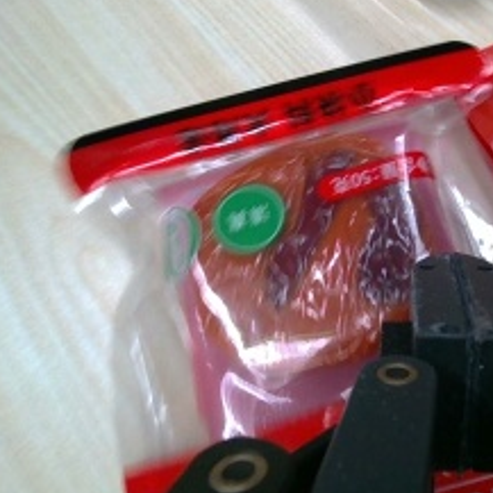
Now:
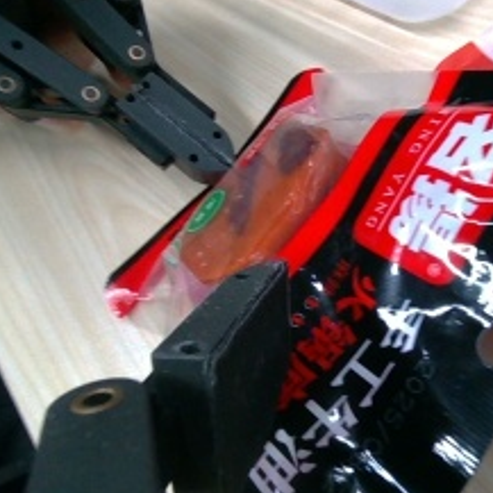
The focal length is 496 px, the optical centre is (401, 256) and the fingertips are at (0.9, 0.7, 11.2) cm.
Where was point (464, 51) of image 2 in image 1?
[487, 53]
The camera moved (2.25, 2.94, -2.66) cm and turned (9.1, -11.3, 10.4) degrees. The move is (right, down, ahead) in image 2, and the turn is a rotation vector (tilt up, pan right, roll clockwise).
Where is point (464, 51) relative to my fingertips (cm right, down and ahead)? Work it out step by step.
Match in image 1: (487, 53)
Lens distortion: small
Corrected for the turn = (487, 53) rotated by (-9.1, 11.3, -10.4) degrees = (553, 112)
Disparity in x = 553 - 464 = 89 px
Pixels from centre = 553 - 401 = 152 px
Depth = (focal length * move right - pixels from centre * move ahead) / disparity = (496 * 2.25 - 152 * (-2.66)) / 89 = (1116 - (-404.32)) / 89 = 1520.32 / 89 = 17.1 cm
Right of the camera = (x - centre x) * depth / focal length = (464 - 401) * 17.1 / 496 = 2.2 cm
Down from the camera = (y - centre y) * depth / focal length = (51 - 256) * 17.1 / 496 = -7.1 cm
From the fingertips = (right, down, depth) - fingertips = (2.2, -7.1, 17.1) - (0.9, 0.7, 11.2) = (1.3, -7.8, 5.9) cm
Would the fingertips close on that exact spot? no
